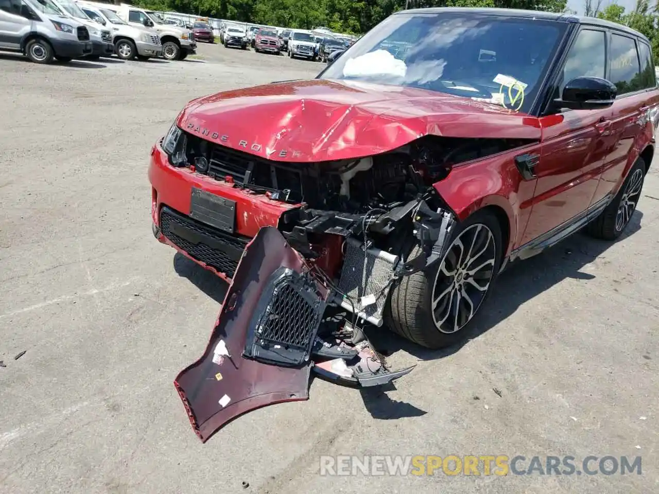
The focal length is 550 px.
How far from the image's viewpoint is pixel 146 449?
2408mm

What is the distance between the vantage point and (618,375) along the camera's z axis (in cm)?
331

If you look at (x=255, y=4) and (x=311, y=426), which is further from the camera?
(x=255, y=4)

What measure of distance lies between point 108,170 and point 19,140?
1674 mm

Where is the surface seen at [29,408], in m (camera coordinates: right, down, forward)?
(-1.42, 0.76, 2.58)

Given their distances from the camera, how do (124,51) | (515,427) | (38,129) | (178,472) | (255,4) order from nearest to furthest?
(178,472) → (515,427) → (38,129) → (124,51) → (255,4)

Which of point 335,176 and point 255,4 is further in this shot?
point 255,4

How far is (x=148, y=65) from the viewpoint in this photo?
18.1m

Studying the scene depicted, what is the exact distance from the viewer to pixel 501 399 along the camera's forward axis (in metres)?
2.98

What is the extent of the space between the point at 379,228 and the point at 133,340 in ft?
5.20

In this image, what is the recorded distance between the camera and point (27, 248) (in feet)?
13.6

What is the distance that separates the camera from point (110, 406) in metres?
2.65

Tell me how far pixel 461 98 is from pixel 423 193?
100cm

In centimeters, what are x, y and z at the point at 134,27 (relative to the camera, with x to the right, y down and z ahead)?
(-700, -788, 1959)

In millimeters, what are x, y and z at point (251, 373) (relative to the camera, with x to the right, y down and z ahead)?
(-373, 605, 2619)

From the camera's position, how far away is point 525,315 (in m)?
3.89

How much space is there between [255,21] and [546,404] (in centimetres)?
5835

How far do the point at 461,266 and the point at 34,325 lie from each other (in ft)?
8.32

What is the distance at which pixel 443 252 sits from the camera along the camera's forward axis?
287 centimetres

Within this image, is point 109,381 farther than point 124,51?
No

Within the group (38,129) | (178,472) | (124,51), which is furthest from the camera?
(124,51)

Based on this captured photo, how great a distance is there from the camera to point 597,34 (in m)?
4.22

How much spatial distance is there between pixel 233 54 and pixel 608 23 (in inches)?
1077
